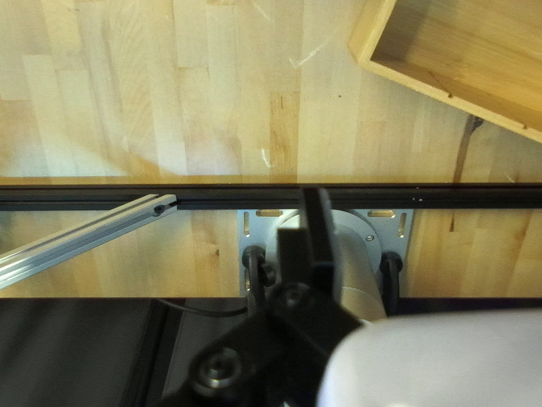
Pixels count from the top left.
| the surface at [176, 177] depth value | 51 cm |
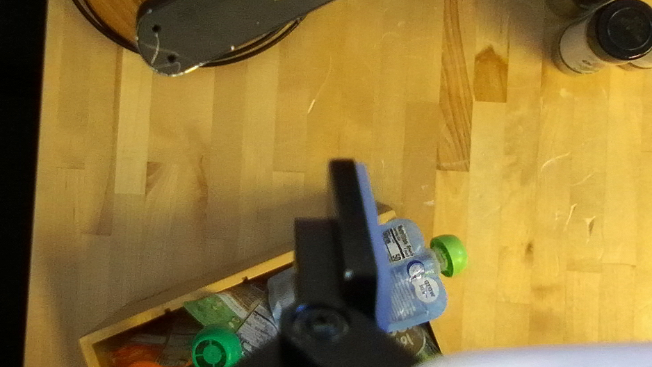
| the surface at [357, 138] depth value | 64 cm |
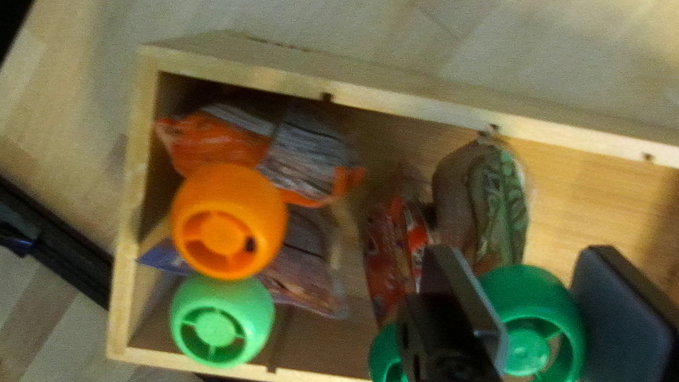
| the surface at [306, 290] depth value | 24 cm |
